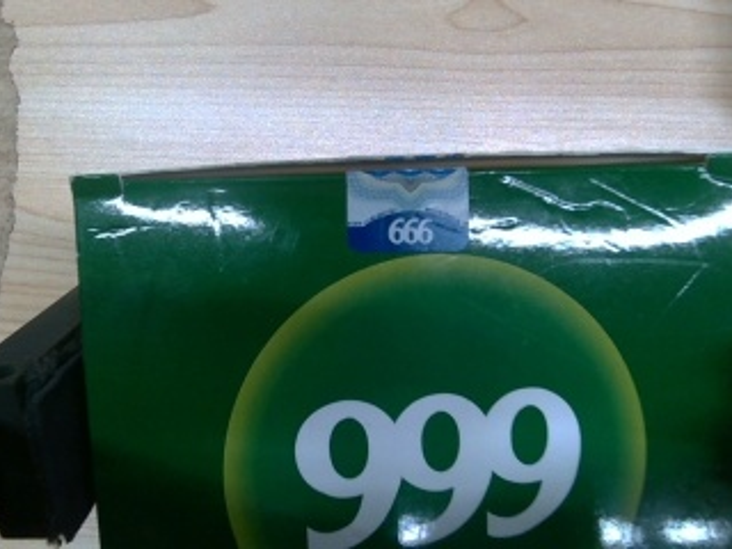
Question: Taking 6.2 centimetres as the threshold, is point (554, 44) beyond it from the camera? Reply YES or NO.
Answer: YES.

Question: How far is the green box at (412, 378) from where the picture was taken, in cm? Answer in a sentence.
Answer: The green box at (412, 378) lies at roughly 6.5 centimetres from the camera.

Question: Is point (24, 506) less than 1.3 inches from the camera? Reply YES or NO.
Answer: NO.

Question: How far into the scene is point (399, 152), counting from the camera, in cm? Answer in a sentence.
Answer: The depth of point (399, 152) is 13.6 centimetres.

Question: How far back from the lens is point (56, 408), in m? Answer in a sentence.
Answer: Along the camera's viewing axis, point (56, 408) is 0.064 metres out.

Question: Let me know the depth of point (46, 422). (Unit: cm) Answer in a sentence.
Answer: The range from the camera to point (46, 422) is 6.2 centimetres.

